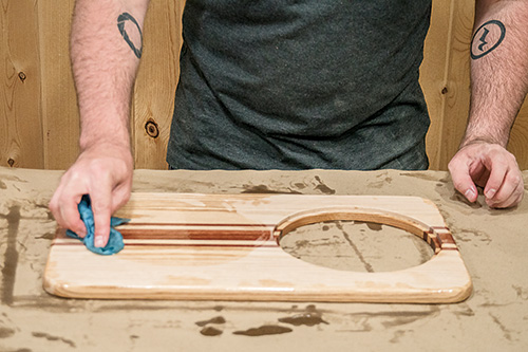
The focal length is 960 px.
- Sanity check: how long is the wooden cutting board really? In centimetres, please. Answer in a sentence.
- In the real world, the longest dimension of the wooden cutting board is about 49.7 centimetres.
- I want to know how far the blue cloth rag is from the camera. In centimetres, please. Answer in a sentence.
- From the viewpoint of this photo, the blue cloth rag is 119.6 centimetres away.
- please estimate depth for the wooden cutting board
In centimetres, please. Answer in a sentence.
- In this image, the depth of the wooden cutting board is roughly 119.1 centimetres.
